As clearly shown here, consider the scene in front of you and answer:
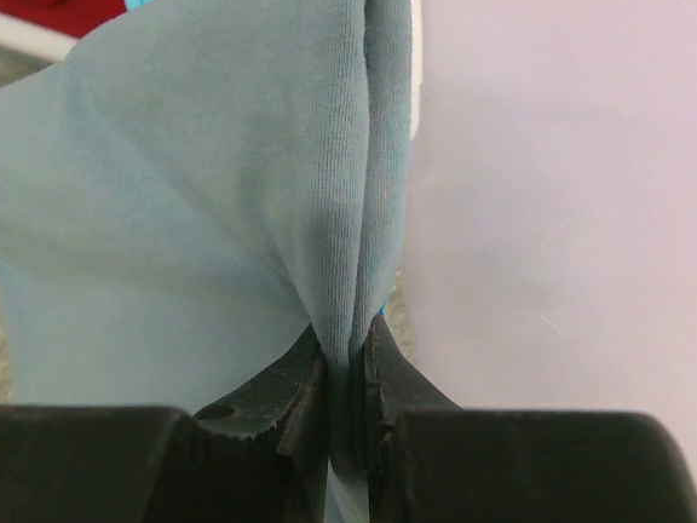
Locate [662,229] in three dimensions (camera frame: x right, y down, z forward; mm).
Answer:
(221, -23, 324)

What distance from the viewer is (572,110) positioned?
36.0cm

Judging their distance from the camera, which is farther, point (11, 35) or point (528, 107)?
point (528, 107)

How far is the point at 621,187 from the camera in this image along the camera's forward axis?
34.1 centimetres

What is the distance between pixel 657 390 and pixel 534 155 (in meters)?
0.205

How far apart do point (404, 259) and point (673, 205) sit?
0.858 feet

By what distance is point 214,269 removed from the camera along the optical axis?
0.161m

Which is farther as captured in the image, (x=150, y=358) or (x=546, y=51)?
(x=546, y=51)

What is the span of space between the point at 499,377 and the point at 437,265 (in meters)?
0.125

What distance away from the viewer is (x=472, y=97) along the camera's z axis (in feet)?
1.403

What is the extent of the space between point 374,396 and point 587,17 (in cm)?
37.2

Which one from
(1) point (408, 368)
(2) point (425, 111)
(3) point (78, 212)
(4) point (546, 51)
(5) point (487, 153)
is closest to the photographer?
(1) point (408, 368)

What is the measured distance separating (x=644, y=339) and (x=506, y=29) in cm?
27.2

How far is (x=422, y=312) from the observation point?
511 mm

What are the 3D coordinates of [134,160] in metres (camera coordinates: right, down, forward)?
(-0.073, -0.035, 0.165)

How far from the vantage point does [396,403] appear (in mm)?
77

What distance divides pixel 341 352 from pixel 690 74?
1.063ft

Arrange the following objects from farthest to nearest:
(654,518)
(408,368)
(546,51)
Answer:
(546,51) → (408,368) → (654,518)

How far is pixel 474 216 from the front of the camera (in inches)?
17.48

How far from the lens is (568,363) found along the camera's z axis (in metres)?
0.394

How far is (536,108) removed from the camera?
15.03 inches

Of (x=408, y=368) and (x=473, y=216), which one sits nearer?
(x=408, y=368)

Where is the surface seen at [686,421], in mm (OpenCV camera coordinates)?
(244, 116, 330)
